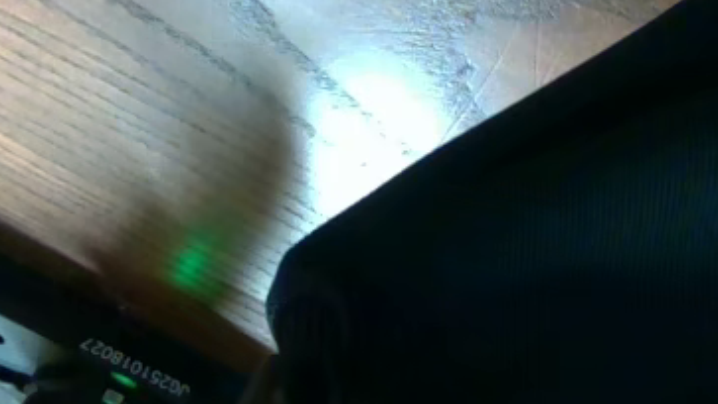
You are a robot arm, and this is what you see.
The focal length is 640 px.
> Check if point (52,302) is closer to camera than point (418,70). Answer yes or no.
No
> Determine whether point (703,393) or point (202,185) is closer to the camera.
point (703,393)
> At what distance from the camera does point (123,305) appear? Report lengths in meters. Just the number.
0.263
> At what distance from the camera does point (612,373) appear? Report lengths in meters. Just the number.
0.149
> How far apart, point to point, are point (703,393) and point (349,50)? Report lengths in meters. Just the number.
0.122
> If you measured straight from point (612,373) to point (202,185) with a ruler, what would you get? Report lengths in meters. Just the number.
0.139
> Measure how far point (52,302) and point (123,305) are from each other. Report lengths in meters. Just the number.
0.028
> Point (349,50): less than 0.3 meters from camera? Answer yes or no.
Yes
